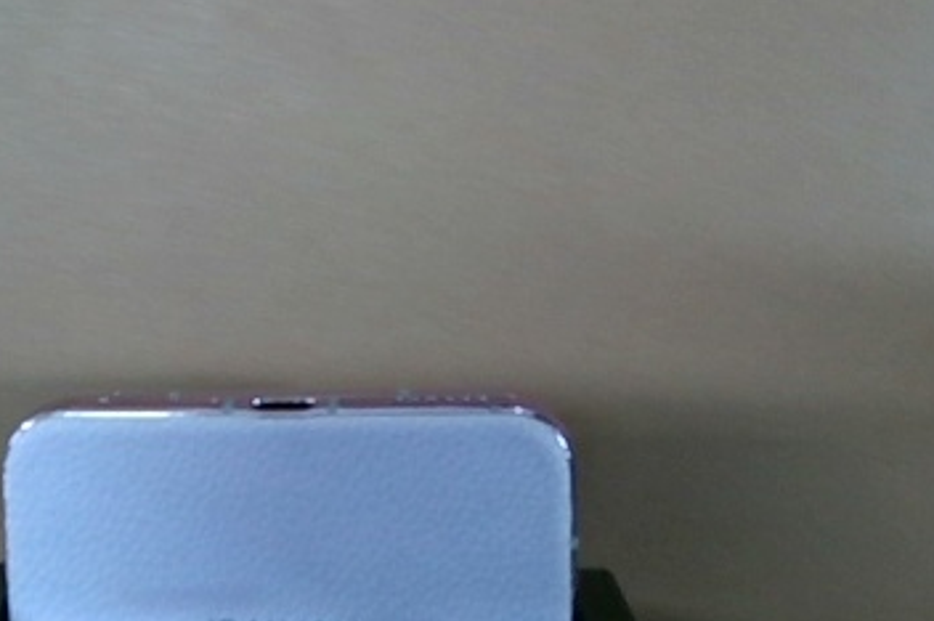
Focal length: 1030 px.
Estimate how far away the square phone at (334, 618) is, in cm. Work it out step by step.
Actual size ≈ 7.1 cm
Endpoints: (11, 618), (569, 618)
Size in pixels = 569 - 11 = 558 px
Depth = focal length · actual size / size in pixels = 1030 · 7.1 / 558 = 13.1 cm
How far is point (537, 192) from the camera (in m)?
0.190
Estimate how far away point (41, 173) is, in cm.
18.6
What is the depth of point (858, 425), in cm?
19.2
